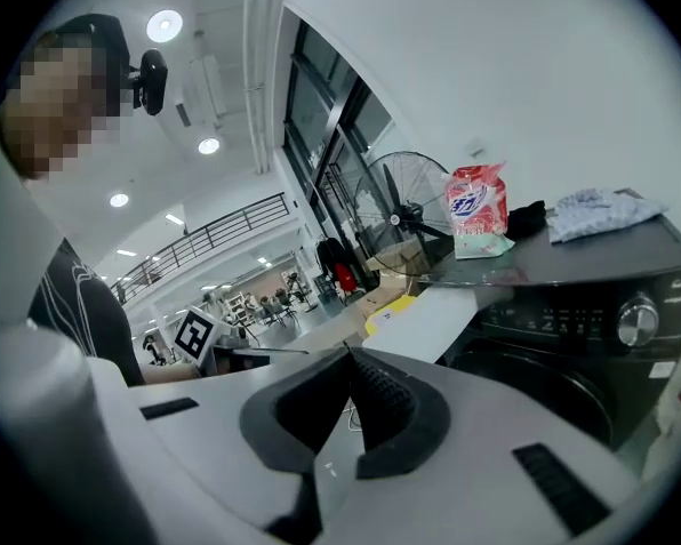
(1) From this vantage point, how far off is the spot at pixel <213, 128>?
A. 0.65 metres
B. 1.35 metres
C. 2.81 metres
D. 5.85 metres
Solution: C
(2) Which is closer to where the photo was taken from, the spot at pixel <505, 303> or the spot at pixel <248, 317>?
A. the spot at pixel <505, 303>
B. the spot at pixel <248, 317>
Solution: A
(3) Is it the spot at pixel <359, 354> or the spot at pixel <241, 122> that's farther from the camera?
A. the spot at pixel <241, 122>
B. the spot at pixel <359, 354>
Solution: A
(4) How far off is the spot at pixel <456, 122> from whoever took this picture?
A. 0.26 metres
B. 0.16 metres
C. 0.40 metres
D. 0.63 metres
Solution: D
